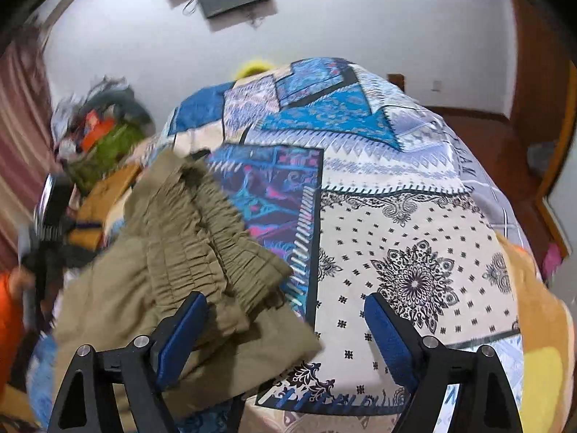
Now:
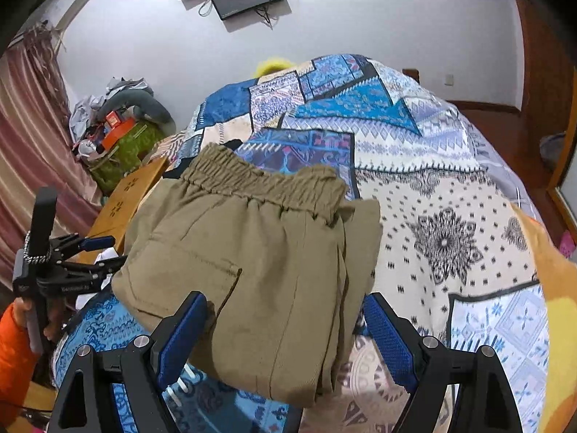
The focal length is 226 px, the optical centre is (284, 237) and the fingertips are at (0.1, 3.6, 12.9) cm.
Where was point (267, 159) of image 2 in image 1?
[226, 181]
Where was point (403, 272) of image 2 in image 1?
[357, 329]
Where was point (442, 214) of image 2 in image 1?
[416, 248]
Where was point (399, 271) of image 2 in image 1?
[353, 328]
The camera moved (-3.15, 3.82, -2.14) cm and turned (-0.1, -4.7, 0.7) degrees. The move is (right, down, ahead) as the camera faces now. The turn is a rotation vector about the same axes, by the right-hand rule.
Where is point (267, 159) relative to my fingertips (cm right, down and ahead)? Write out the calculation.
Match in image 1: (226, 181)
Lens distortion: too large to triangulate
Estimated depth ≈ 33.2 cm
Right of the camera ≈ -2.7 cm
Down from the camera ≈ -12.0 cm
From the fingertips = (right, down, depth) − fingertips = (-2.7, -12.0, 33.2) − (0.1, 3.6, 12.9) = (-2.8, -15.6, 20.3) cm
Between the fingers? no
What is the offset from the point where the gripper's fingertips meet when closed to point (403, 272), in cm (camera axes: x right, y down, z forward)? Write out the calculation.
Match in image 1: (357, 329)
Lens distortion: too large to triangulate
Estimated depth ≈ 16.4 cm
Right of the camera ≈ 9.6 cm
Down from the camera ≈ 2.9 cm
From the fingertips = (right, down, depth) − fingertips = (9.6, 2.9, 16.4) − (0.1, 3.6, 12.9) = (9.5, -0.7, 3.5) cm
Between the fingers? no
